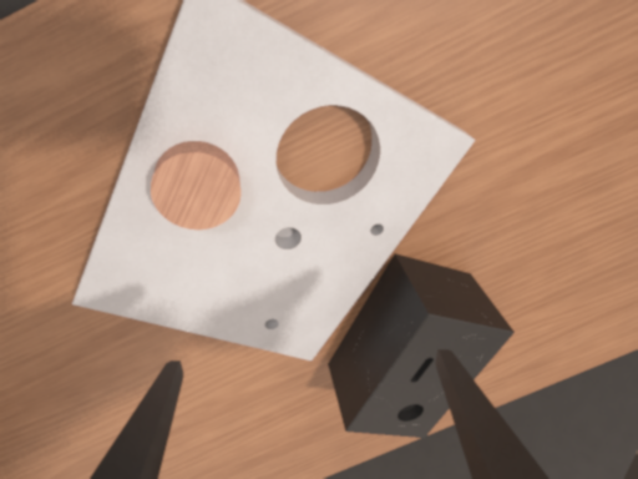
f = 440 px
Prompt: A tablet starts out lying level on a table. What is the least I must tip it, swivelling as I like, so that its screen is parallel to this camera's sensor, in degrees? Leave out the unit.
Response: 36

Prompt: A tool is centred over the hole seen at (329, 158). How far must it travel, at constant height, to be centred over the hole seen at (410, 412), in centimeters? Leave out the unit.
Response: 12.2

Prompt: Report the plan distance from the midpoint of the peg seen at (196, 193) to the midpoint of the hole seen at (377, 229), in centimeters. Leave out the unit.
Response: 7.3

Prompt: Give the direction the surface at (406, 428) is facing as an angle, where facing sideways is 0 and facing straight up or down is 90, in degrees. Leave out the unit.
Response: 90

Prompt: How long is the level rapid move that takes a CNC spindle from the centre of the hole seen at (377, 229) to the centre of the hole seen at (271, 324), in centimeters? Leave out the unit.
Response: 6.4

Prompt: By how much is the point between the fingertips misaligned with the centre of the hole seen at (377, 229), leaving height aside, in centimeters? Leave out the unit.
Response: 3.9

